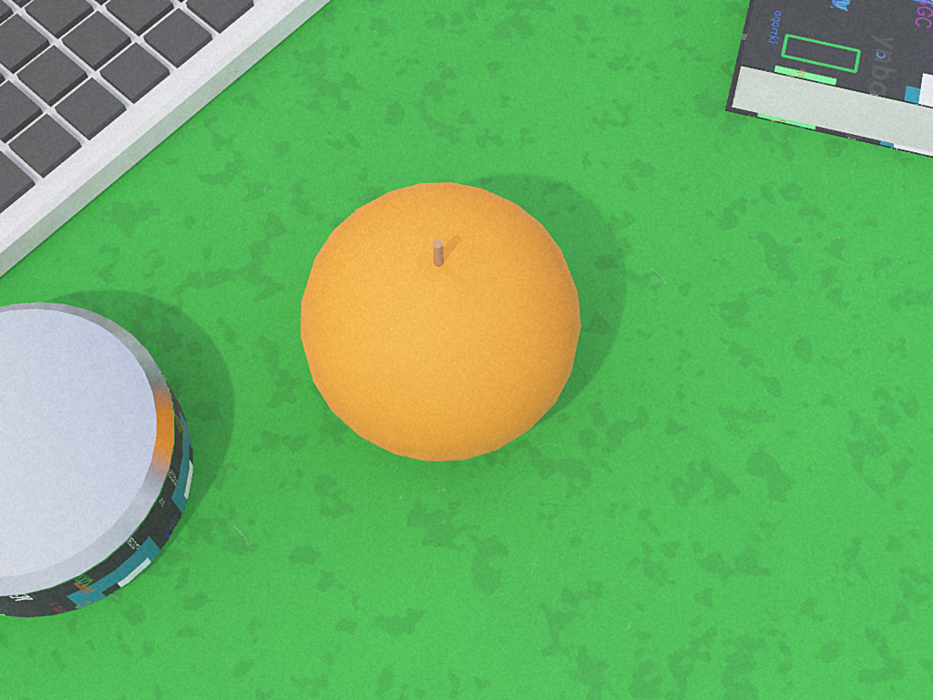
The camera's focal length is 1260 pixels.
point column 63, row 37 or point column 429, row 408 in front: point column 429, row 408
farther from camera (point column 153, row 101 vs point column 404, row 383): point column 153, row 101
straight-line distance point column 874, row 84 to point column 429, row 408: 19cm
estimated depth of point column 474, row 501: 37cm
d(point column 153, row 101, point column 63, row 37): 4cm
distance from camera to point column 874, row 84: 40cm
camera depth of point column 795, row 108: 42cm
